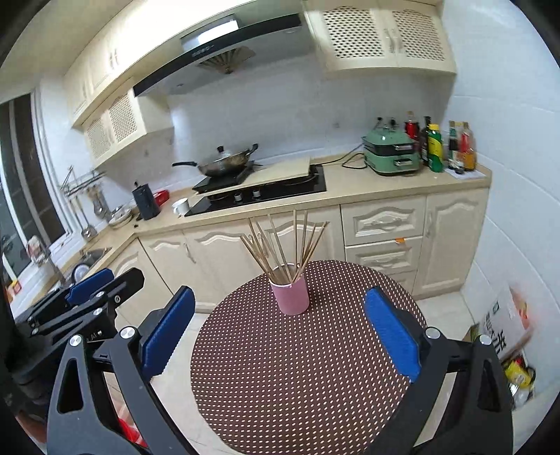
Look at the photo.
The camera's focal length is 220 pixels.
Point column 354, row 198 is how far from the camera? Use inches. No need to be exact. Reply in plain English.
It's roughly 33 in from the lens.
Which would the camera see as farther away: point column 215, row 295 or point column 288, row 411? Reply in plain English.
Point column 215, row 295 is the more distant one.
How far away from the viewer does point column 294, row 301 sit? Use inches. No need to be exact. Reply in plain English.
About 19 in from the camera.
